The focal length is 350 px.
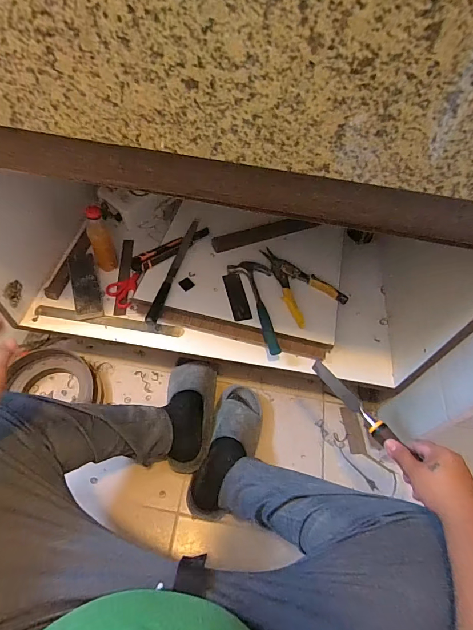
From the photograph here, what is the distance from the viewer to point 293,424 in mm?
871

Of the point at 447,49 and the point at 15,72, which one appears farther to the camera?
the point at 15,72

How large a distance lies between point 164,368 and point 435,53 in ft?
2.666

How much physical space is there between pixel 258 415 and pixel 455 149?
0.663 meters

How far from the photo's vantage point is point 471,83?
0.908ft

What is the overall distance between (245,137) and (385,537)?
20.68 inches

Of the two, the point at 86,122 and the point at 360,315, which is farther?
the point at 360,315

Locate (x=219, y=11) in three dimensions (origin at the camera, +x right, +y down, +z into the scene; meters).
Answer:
(-0.013, -0.228, 0.265)

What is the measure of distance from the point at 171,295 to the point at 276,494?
0.468 metres

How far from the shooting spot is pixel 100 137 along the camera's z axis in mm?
364

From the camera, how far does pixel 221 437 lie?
0.732 meters

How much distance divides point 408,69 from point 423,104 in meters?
0.033

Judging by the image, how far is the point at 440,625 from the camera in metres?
0.397

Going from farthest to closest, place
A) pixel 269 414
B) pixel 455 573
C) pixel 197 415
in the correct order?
pixel 269 414 > pixel 197 415 > pixel 455 573

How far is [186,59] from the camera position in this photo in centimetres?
29.4

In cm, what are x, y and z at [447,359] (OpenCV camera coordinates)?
(38.0, 8.0, 63.5)

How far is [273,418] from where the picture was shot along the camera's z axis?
88.4 centimetres

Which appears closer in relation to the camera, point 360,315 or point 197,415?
point 197,415

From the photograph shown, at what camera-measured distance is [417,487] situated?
0.479 metres

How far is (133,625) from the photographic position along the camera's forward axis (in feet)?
0.935

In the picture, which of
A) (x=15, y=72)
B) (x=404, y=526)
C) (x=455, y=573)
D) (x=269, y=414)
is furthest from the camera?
(x=269, y=414)

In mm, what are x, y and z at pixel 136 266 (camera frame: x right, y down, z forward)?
(-242, -116, 851)

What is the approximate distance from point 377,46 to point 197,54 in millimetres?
141
